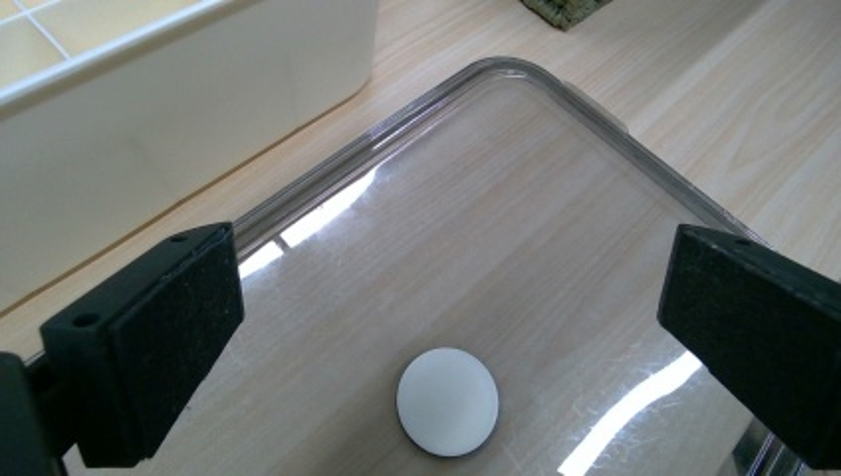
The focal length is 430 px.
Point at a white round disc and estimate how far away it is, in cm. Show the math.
Location: (447, 397)
Endpoints: (397, 402), (496, 402)
Size in pixels = 496 - 397 = 99 px
True size ≈ 3.4 cm
Distance from the camera = focal length · true size / size in pixels = 430 · 3.4 / 99 = 14.8 cm
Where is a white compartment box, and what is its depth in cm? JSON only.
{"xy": [131, 123], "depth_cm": 12.6}
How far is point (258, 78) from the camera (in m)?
0.149
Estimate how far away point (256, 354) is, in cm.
15.1
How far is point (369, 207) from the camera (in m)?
0.180
